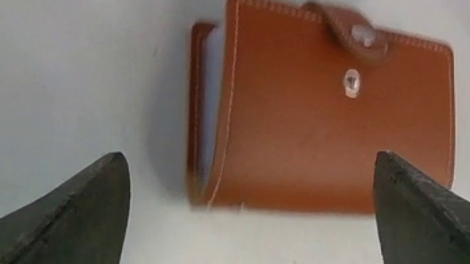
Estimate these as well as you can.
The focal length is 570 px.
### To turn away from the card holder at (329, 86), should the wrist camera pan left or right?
Left.

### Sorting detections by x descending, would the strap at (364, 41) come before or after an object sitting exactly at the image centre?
Before.

